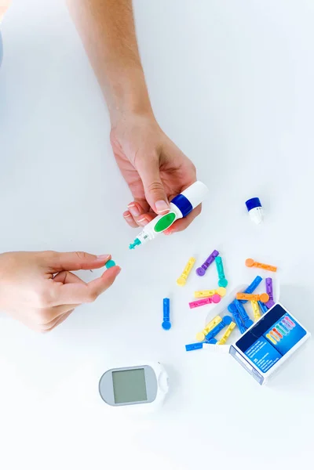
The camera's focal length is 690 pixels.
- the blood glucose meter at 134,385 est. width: 4.9 centimetres
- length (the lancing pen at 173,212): 11.3 centimetres
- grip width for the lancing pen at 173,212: 1.9 centimetres
